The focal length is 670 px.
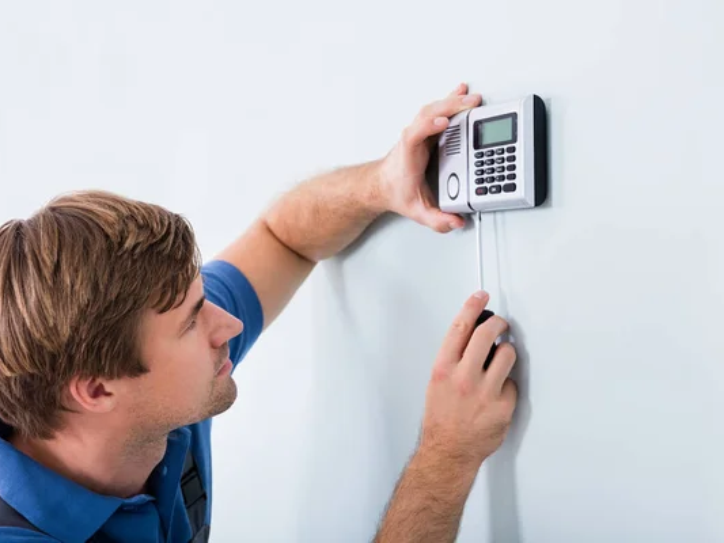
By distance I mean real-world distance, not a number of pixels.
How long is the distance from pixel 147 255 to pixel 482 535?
0.55m

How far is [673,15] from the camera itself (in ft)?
2.14

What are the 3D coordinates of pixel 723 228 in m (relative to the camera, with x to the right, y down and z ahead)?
(0.34, -0.04, 0.64)

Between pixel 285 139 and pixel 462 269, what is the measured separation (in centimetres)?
38

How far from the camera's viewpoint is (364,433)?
0.99 metres

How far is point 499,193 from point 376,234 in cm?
25

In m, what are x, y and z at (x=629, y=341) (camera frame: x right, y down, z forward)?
(0.28, 0.07, 0.71)

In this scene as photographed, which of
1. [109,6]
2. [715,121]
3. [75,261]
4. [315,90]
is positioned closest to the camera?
[715,121]

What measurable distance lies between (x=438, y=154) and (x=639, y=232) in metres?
0.27

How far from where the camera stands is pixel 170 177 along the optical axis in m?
1.27

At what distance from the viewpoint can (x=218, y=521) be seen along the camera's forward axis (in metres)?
1.28

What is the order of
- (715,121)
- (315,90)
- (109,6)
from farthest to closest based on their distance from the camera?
(109,6) → (315,90) → (715,121)

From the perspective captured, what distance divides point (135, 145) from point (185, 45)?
0.24m

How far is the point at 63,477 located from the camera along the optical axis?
2.80 feet

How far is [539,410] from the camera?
0.78 metres

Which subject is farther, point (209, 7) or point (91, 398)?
point (209, 7)

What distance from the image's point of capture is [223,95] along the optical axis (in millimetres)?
1153

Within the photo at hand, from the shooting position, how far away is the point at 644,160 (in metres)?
0.68

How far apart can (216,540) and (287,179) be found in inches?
27.9

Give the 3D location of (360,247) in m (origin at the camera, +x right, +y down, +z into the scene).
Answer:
(0.00, -0.03, 0.99)

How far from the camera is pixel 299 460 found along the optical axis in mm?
1103

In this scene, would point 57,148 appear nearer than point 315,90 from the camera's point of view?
No

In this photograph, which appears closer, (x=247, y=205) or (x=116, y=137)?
(x=247, y=205)
